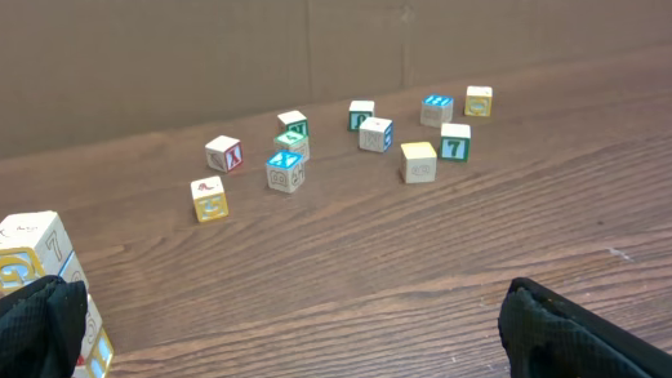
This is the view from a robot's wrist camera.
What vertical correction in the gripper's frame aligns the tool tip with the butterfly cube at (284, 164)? Down 130 millimetres
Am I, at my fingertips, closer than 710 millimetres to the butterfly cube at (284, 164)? Yes
